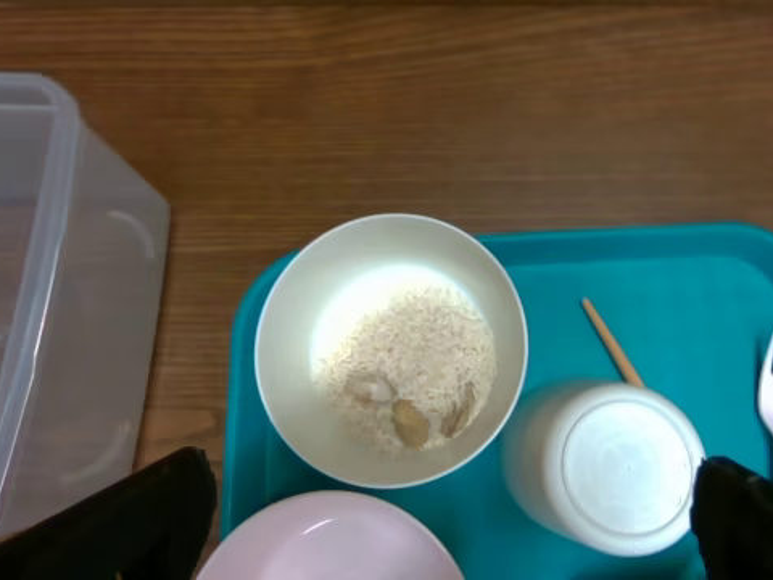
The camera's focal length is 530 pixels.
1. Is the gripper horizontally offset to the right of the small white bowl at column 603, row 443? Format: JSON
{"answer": false}
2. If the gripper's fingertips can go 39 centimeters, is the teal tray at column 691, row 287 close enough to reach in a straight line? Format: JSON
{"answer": true}
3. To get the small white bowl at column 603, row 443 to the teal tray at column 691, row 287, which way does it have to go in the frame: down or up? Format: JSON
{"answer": "up"}
